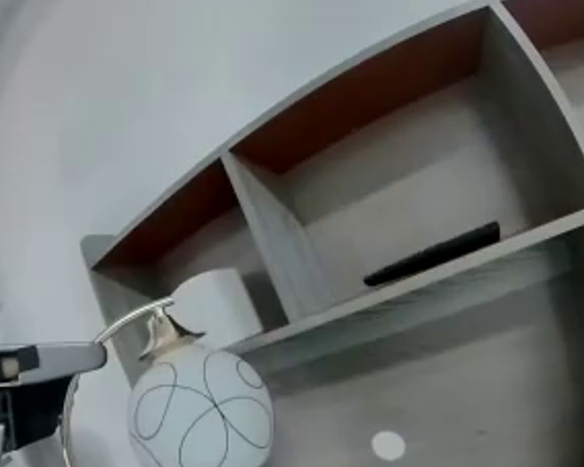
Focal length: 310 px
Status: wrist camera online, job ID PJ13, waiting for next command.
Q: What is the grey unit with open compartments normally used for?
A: It's normally used for storing or displaying things.
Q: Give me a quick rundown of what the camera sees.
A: The view is tilted and shows a grey wood-look shelf unit with reddish-brown undersides against a pale wall. A slim black item and a white object sit in its compartments. In front is a white rounded shade with dark looping lines on a curved metal arm, and part of a dark device shows at the left edge.
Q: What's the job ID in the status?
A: PJ13
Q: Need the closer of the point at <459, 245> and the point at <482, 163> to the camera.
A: The point at <459, 245>
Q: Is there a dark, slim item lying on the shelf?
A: Yes, a dark, slim item is lying on the shelf.
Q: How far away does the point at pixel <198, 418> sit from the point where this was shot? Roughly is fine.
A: Around 18 centimetres
